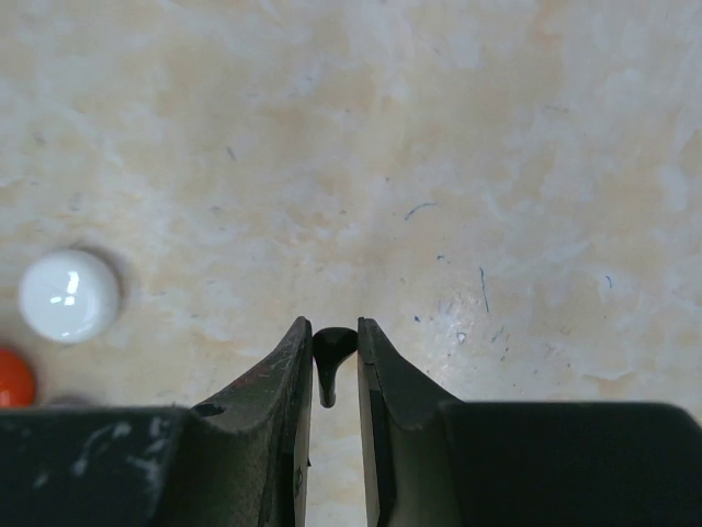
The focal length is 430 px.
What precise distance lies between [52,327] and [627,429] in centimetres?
25.8

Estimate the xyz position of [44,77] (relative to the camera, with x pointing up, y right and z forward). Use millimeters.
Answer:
(101, -164, 227)

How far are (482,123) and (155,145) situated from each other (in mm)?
173

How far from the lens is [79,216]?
23.4 cm

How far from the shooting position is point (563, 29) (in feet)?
0.70

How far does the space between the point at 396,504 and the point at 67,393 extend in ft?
0.83

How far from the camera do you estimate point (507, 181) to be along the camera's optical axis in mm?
223

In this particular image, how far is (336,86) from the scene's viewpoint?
221mm

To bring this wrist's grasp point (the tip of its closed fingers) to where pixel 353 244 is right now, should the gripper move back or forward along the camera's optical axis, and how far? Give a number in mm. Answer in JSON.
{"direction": "forward", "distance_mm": 80}

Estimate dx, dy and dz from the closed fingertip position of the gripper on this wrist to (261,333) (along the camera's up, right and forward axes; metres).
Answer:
(-0.016, -0.045, 0.087)

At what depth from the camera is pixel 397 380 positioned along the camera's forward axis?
0.294ft

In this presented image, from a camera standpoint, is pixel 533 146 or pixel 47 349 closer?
pixel 533 146

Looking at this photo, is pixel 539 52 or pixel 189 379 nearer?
pixel 539 52

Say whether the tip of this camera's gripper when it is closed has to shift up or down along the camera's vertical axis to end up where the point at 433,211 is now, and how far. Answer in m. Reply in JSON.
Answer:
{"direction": "up", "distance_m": 0.049}

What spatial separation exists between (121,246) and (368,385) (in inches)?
7.77

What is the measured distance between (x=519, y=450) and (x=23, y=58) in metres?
0.30

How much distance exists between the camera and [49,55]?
0.23 m

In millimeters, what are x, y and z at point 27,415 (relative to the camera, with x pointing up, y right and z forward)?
(-12, -25, 33)

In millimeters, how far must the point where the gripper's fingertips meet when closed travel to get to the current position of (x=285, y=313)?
91

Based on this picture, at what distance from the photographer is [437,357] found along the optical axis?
0.23m

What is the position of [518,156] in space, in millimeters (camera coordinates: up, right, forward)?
(57, 87, 221)

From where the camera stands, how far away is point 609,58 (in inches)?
8.46

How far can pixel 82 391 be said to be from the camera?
9.61 inches

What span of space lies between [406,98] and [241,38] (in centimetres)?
9.1
